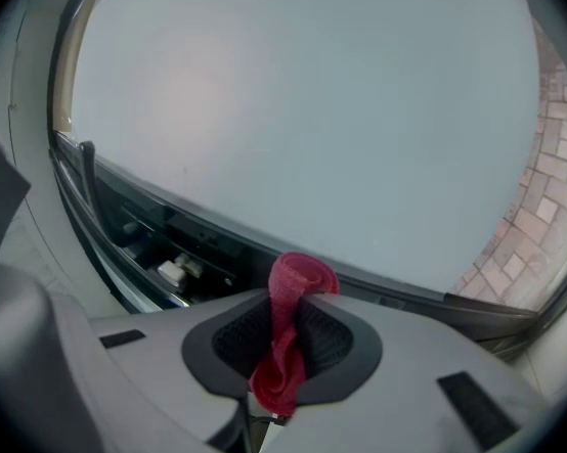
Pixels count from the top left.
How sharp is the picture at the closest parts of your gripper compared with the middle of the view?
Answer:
Blurrier at the closest parts.
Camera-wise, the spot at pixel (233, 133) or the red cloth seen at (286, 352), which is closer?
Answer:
the red cloth seen at (286, 352)
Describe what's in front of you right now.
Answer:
My gripper is holding a crumpled red cloth between its dark pads. Behind it is a large, smooth pale panel with a dark edge, and a small off-white item sits near a black handle-like part on the left. A surface of beige and pinkish tiles or bricks shows on the right.
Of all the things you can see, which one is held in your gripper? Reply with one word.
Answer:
Cloth
